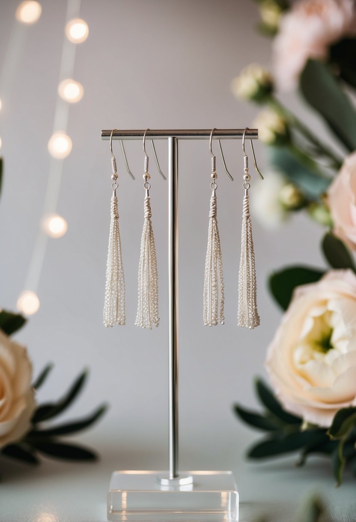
Tell me which is bigger: the tassel earring at pixel (147, 263) or the metal stand pole at pixel (174, 275).
metal stand pole
How big is the beaded tassel at pixel (114, 272) along its longest side (millimetres)? Roughly is fine. Leave out the unit.
53
The silver ear wire at pixel (252, 153) — real length (millimetres)? Roughly is fine. Leave out the unit.
20
In three-dimensional space, how far apart are the beaded tassel at pixel (114, 272) and the tassel earring at pixel (147, 263) (millimetres)? Roughly is fine. Leave out the unit.
13
